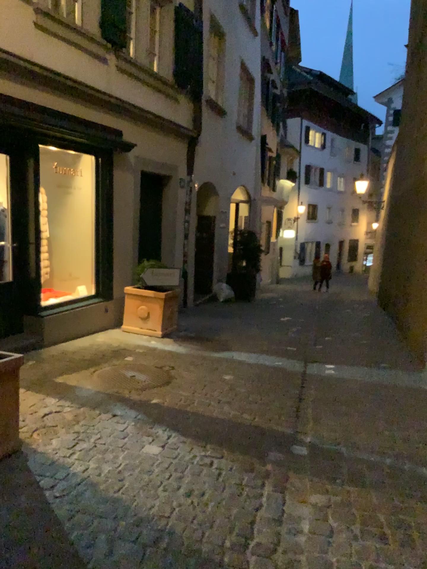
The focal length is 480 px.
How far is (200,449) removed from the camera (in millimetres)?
2898

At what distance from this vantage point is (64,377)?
3.96 meters

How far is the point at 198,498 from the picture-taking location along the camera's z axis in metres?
2.37

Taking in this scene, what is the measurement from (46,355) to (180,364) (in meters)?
1.28

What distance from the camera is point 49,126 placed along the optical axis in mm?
4641

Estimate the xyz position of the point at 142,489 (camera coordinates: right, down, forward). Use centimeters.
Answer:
(-35, 106, 240)

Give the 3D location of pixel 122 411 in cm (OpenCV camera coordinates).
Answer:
(-64, 94, 337)

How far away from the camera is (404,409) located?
3756 mm

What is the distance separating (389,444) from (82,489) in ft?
6.37

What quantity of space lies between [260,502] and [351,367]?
279cm

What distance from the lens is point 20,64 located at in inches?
169

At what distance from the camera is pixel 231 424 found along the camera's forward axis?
3285 mm

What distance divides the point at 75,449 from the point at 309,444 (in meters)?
1.45

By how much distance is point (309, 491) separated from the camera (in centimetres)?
249

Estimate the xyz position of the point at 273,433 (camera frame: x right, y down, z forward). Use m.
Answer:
(0.41, 1.04, 3.18)

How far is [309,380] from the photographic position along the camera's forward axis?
4.41 m

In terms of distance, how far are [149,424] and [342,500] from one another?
134 centimetres

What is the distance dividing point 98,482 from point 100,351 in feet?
8.23
